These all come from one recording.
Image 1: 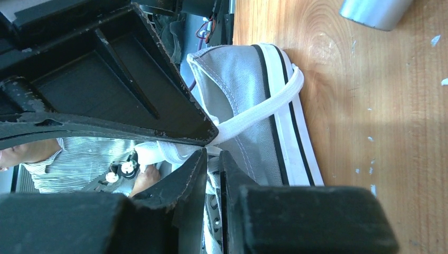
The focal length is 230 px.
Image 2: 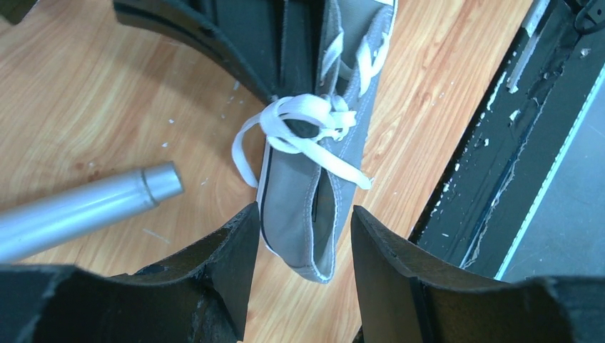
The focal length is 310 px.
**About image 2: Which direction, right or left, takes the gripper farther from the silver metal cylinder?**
Right

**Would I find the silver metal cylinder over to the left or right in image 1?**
Right

